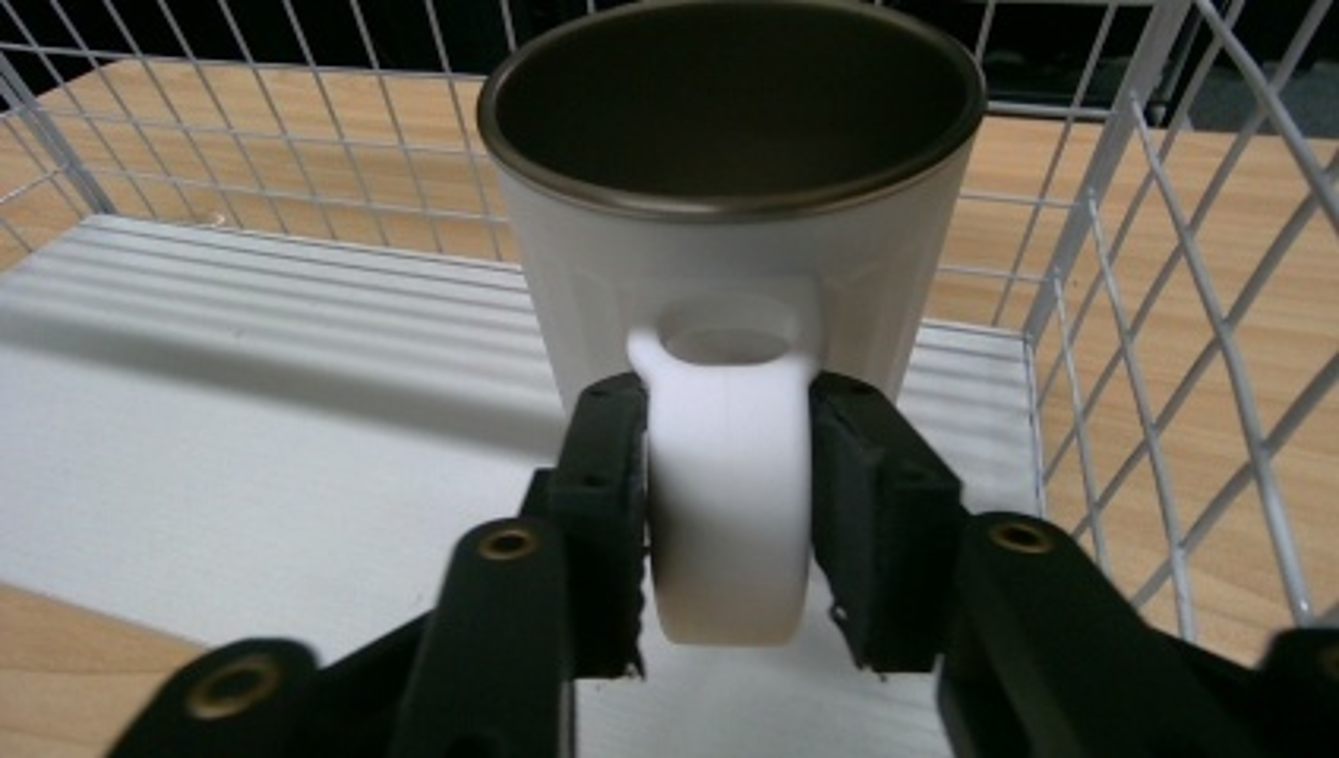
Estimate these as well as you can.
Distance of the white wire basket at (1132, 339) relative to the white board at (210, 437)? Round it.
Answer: ~25 cm
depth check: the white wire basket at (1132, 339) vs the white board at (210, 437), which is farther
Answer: The white board
